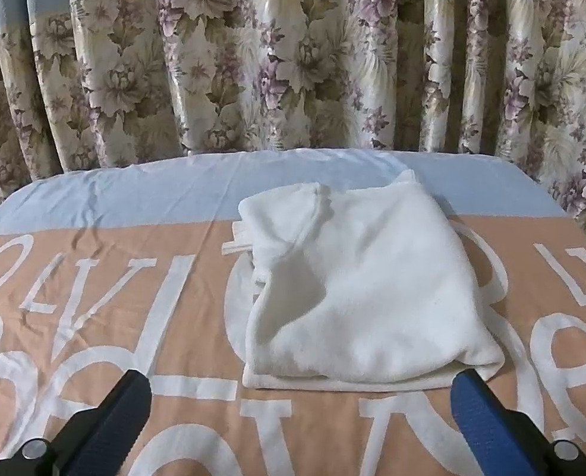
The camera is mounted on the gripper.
The surface at [541, 415] — depth in m? Just the number. -> 0.195
Please tell me whether the surface at [472, 366] or the surface at [498, 457] is farther from the camera. -> surface at [472, 366]
Ranking the surface at [298, 166] and the surface at [188, 27] by distance from the camera, which comes out farther? -> surface at [188, 27]
What distance is the surface at [125, 426] from the camera at in m? Just the number. -> 0.087
